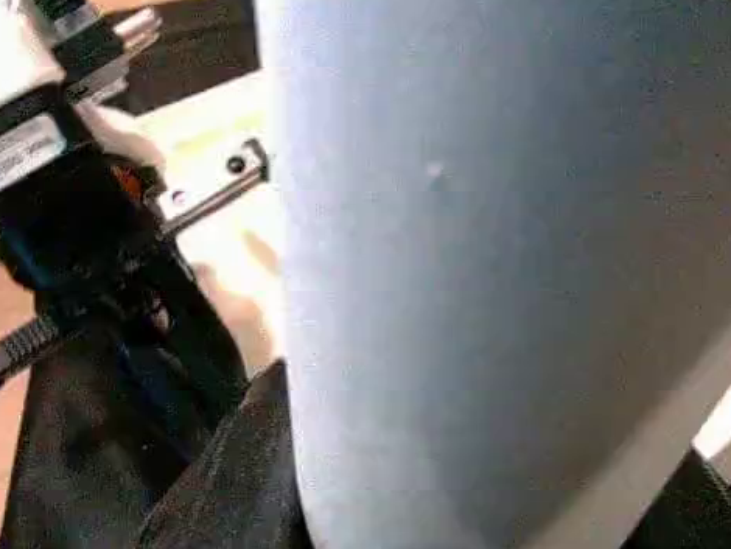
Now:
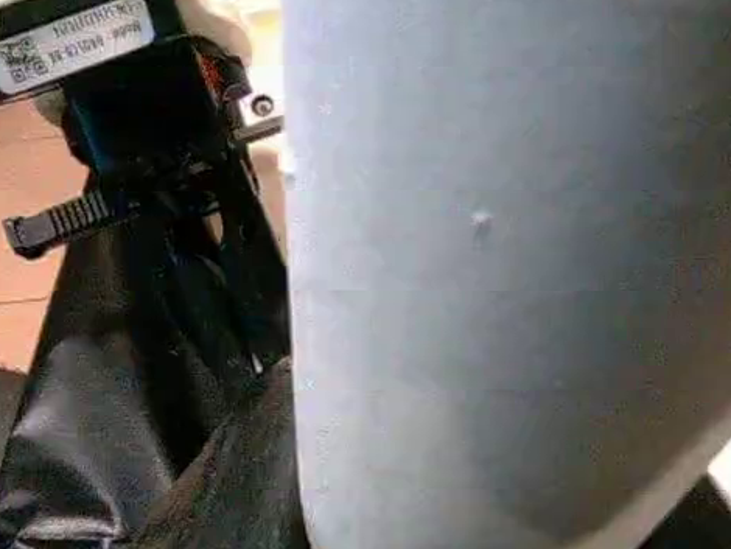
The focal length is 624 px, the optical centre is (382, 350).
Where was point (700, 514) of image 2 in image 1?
on the gripper
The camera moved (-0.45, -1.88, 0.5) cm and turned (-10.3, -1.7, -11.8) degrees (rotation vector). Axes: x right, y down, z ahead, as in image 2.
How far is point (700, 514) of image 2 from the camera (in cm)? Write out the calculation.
Match in image 1: it moves with the camera, so can't triangulate
Estimated depth: about 7.2 cm
